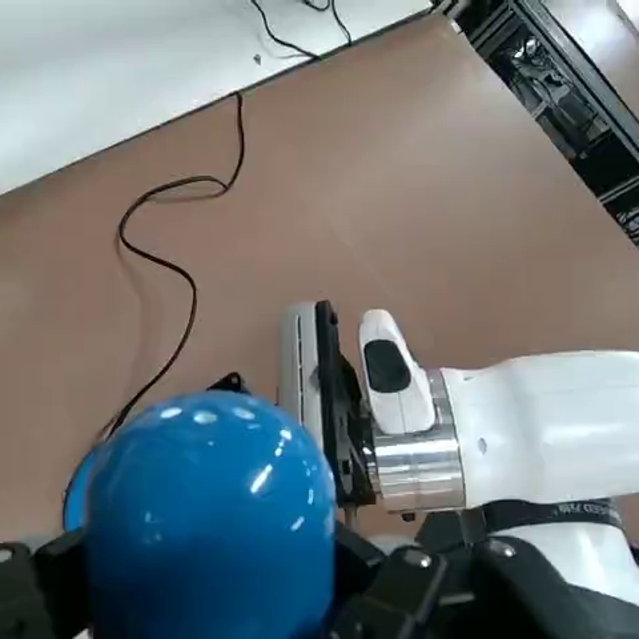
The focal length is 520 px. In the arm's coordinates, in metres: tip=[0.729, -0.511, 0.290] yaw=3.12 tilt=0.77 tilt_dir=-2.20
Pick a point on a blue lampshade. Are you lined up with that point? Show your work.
Blue lampshade: at (207, 514)
Where the gripper would land if lowered vertically: (228, 494)
Offset right in the picture ≈ -0.026 m
Offset up in the picture ≈ -0.013 m
Picture right, in the arm's axes = (cos(yaw), sin(yaw)) = (cos(3.12), sin(3.12)) = (-1.000, 0.022)
Picture up, in the arm's axes = (-sin(yaw), cos(yaw)) = (-0.022, -1.000)
Move = offset right × picture right + offset up × picture up = -0.026 × (-1.000, 0.022) + (-0.013) × (-0.022, -1.000) = (0.026, 0.012) m
Target = tip + move = (0.729, -0.511) + (0.026, 0.012) = (0.755, -0.499) m
Length of the move = √(0.026² + 0.012²) = 0.029 m
Lined up (within 0.02 m)? 0.029 ≥ 0.02, so no
